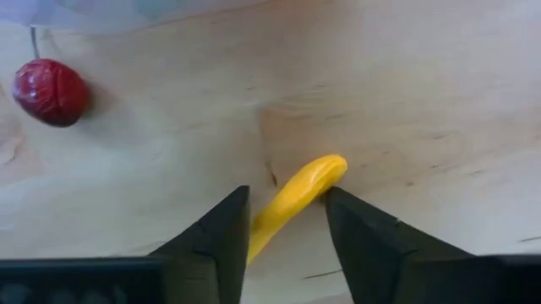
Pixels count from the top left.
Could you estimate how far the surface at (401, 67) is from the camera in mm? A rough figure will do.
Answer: 98
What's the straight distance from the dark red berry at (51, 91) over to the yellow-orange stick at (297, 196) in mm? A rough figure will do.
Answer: 92
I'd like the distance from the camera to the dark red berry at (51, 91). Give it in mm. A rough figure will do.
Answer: 92
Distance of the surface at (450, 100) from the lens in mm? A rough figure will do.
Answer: 100
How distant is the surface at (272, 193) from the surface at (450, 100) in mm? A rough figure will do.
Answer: 75
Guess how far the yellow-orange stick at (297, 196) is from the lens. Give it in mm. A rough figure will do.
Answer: 101
